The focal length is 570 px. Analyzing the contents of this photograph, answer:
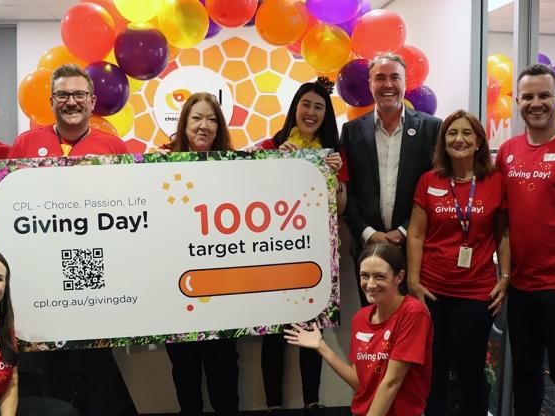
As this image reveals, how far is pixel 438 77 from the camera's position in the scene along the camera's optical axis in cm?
404

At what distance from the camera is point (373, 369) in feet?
6.04

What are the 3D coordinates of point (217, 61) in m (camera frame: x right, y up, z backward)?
(-0.60, 1.47, -5.70)

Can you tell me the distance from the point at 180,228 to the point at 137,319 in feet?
1.27

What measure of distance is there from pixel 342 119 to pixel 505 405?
3.48 meters

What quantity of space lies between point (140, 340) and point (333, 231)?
86cm

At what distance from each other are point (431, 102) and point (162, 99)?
302 cm

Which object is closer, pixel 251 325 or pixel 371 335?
pixel 371 335

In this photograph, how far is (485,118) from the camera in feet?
10.7

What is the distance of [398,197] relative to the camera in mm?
2406

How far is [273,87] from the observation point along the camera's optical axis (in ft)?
19.0

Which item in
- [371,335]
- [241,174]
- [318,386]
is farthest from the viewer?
[318,386]

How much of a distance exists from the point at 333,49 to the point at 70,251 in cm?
205

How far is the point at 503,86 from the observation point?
3108 millimetres

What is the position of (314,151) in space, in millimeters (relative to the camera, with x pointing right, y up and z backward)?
(145, 222, -2245)

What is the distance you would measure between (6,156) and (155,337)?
3.49 ft

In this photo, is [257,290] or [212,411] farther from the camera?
[212,411]

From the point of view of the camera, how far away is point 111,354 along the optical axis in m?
2.70

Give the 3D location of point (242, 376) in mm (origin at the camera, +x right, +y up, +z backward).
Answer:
(-175, -843, -2844)

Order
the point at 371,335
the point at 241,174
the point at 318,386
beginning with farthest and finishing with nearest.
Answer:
1. the point at 318,386
2. the point at 241,174
3. the point at 371,335

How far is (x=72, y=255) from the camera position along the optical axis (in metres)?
2.13

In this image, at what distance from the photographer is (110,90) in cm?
313

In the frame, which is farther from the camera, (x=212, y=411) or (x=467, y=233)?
(x=212, y=411)
